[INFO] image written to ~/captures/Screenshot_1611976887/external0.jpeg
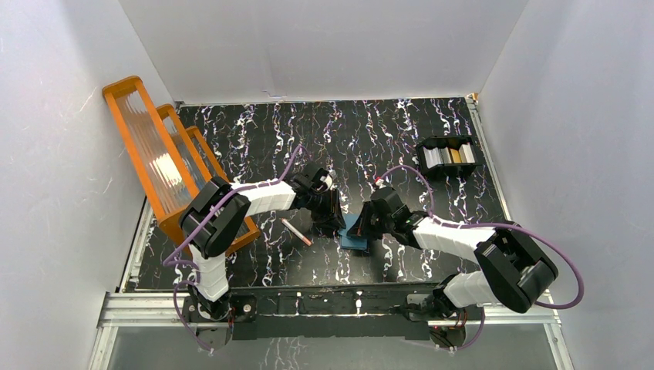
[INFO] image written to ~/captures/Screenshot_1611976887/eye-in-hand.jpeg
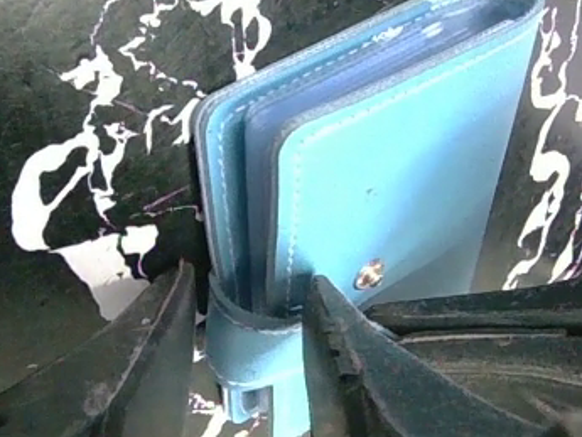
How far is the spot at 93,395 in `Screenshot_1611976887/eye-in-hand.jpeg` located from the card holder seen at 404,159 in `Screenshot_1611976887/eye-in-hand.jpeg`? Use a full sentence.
The actual distance between the spot at 93,395 in `Screenshot_1611976887/eye-in-hand.jpeg` and the card holder seen at 404,159 in `Screenshot_1611976887/eye-in-hand.jpeg` is close to 8.3cm.
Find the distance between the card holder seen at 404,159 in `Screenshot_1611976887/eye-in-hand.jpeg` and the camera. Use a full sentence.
Measured from the camera, the card holder seen at 404,159 in `Screenshot_1611976887/eye-in-hand.jpeg` is 14.4cm away.
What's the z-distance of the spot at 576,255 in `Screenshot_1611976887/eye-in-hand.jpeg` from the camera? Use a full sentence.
The spot at 576,255 in `Screenshot_1611976887/eye-in-hand.jpeg` sits 32.8cm from the camera.
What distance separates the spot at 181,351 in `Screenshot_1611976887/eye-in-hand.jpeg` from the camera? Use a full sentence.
The range from the camera to the spot at 181,351 in `Screenshot_1611976887/eye-in-hand.jpeg` is 13.3cm.
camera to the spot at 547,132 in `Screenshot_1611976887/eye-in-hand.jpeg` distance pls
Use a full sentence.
By my estimate, the spot at 547,132 in `Screenshot_1611976887/eye-in-hand.jpeg` is 23.1cm from the camera.
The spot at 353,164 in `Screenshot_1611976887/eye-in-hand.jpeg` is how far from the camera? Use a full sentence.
The z-distance from the camera to the spot at 353,164 in `Screenshot_1611976887/eye-in-hand.jpeg` is 13.3cm.
